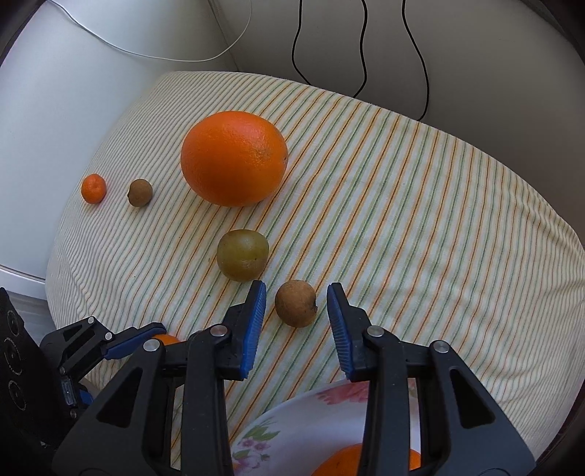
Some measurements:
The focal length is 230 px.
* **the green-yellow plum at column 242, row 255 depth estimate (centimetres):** 13
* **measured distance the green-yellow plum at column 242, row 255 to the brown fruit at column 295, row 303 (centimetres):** 4
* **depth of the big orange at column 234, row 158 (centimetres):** 12
